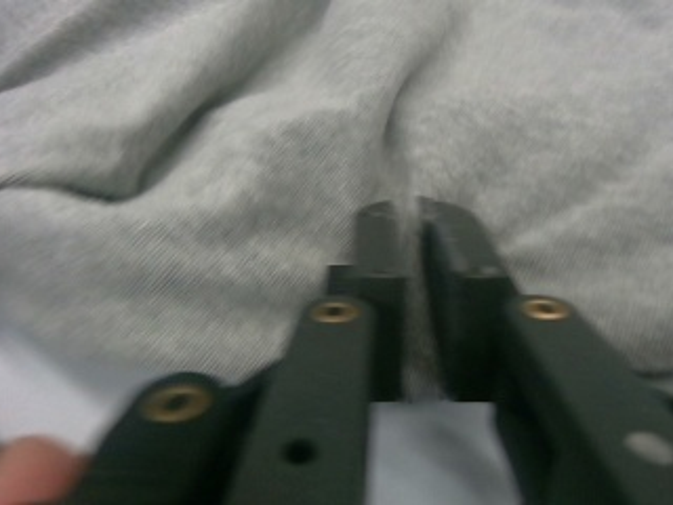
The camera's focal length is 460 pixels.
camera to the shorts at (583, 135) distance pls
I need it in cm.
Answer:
The shorts at (583, 135) sits 11.4 cm from the camera.
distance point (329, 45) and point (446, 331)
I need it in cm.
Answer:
Taking depth into account, point (329, 45) and point (446, 331) are 11.1 cm apart.
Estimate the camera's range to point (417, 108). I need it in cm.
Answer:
Point (417, 108) sits 13.1 cm from the camera.
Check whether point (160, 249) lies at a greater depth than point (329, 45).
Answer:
no
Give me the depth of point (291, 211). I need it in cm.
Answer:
The z-distance from the camera to point (291, 211) is 11.1 cm.
